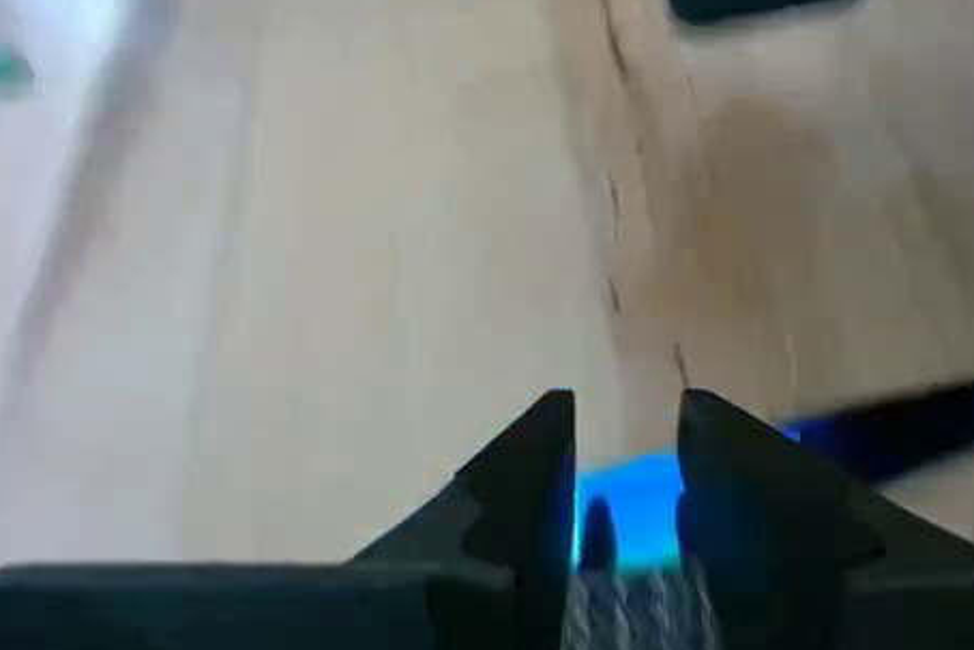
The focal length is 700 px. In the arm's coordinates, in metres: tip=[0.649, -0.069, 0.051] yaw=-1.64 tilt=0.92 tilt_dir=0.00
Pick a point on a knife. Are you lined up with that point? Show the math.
Knife: at (625, 503)
Spot straight below the gripper: (633, 480)
Gap right in the picture ≈ -0.002 m
Gap up in the picture ≈ -0.004 m
Picture right, in the arm's axes = (cos(yaw), sin(yaw)) = (cos(-1.64), sin(-1.64)) = (-0.069, -0.998)
Picture up, in the arm's axes = (-sin(yaw), cos(yaw)) = (0.998, -0.069)
Move = gap right × picture right + gap up × picture up = -0.002 × (-0.069, -0.998) + (-0.004) × (0.998, -0.069) = (-0.004, 0.002) m
Target = tip + move = (0.649, -0.069) + (-0.004, 0.002) = (0.645, -0.067) m
Distance to move = √((-0.004)² + 0.002²) = 0.004 m
Lined up (within 0.02 m)? 0.004 < 0.02, so yes
